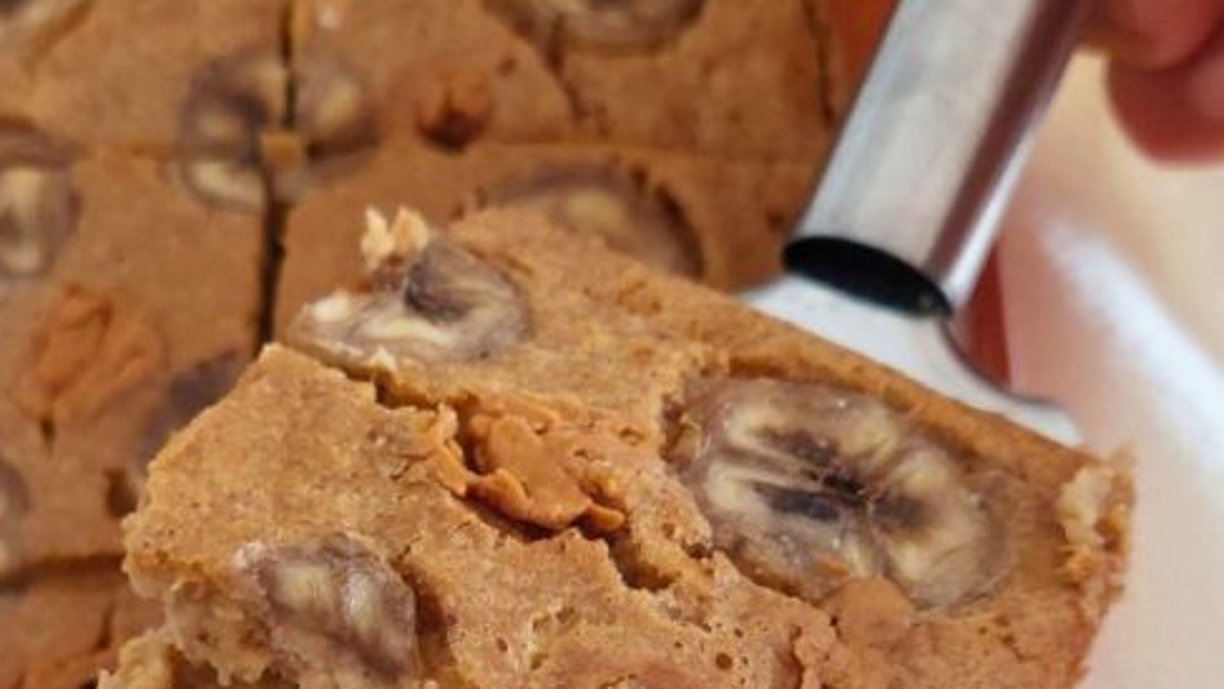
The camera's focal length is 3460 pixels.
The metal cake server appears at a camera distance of 0.335 metres.
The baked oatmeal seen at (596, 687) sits 0.284 metres from the camera.
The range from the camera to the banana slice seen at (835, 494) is 0.303 metres.
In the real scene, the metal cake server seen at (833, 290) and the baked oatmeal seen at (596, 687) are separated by 0.069 metres, point to point.
